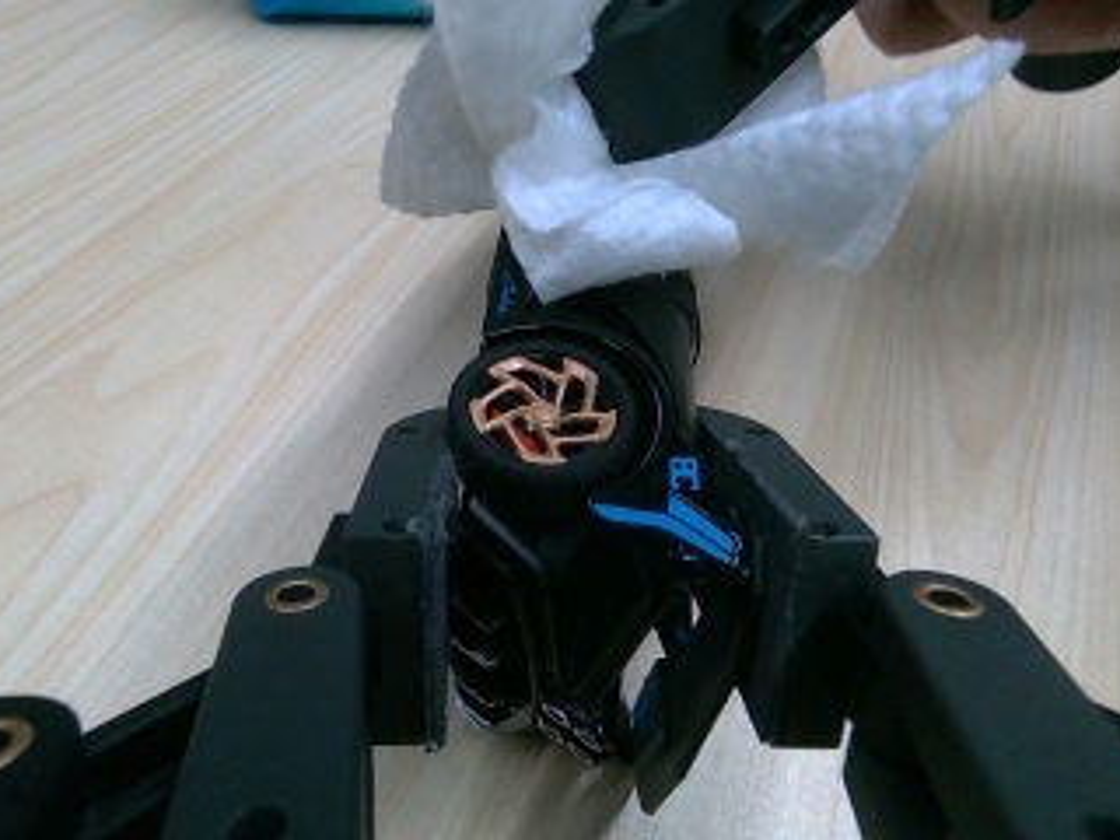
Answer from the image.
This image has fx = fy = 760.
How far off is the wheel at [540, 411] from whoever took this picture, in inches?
I'd estimate 3.0 in.

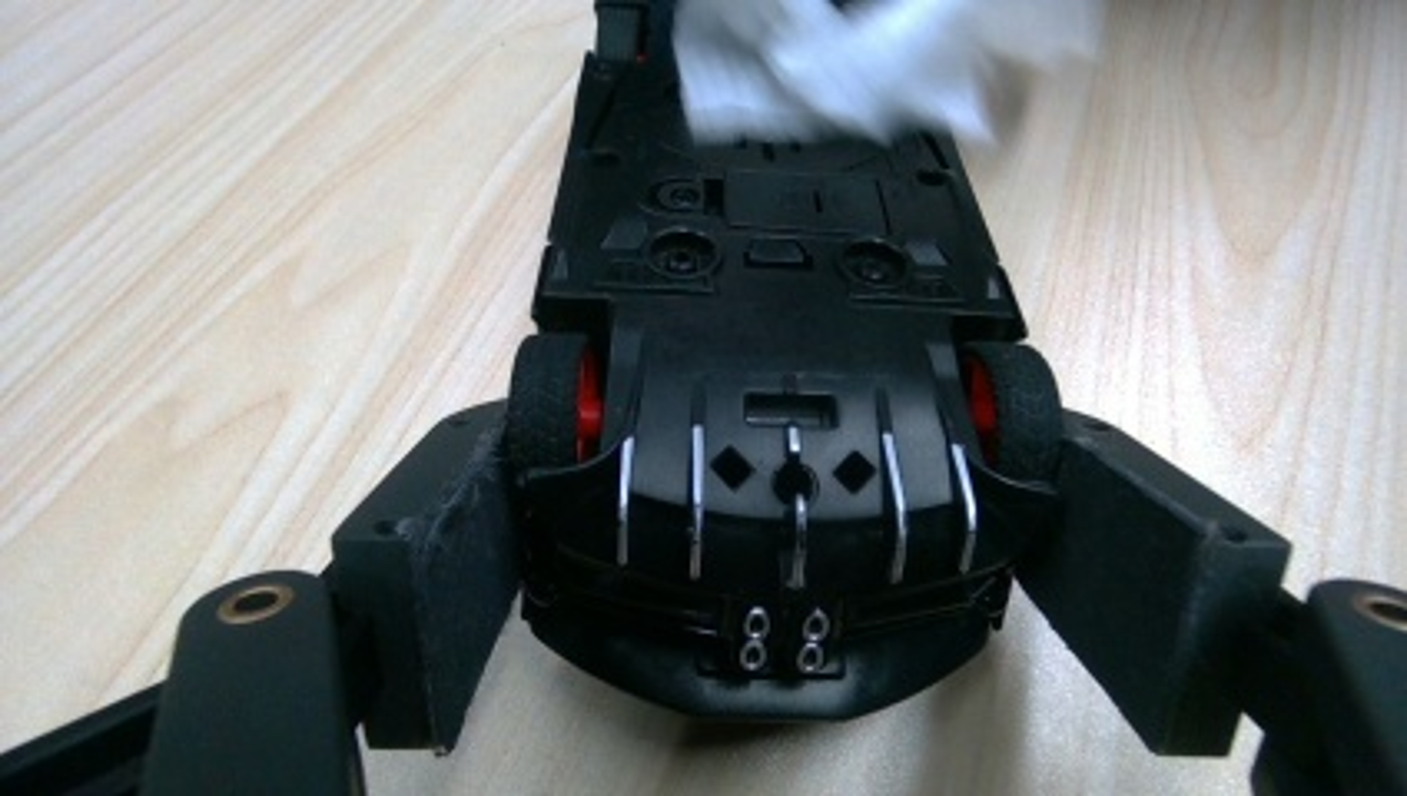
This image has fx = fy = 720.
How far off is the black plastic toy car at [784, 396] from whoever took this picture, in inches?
I'd estimate 3.1 in.

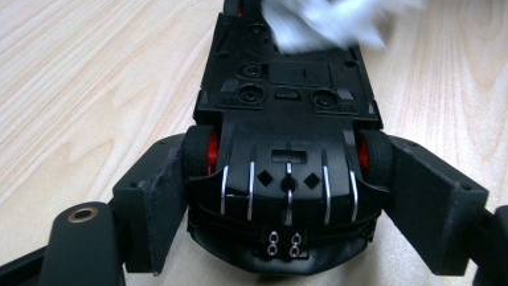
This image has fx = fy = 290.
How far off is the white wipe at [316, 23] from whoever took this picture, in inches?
I'd estimate 4.6 in.

